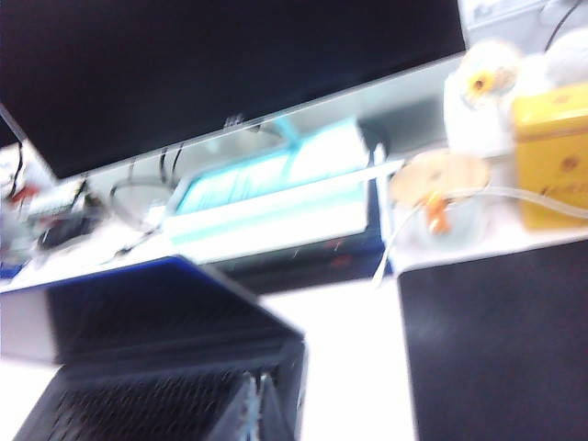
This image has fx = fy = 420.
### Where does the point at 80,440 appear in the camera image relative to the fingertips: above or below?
below

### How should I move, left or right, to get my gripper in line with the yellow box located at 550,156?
right

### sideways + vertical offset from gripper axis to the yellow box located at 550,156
238 mm right, 74 mm down

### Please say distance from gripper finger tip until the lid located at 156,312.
about 257 mm

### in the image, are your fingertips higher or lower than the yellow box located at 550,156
lower

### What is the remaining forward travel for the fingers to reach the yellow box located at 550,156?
about 309 mm

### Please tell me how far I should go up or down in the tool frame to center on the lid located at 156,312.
152 mm down

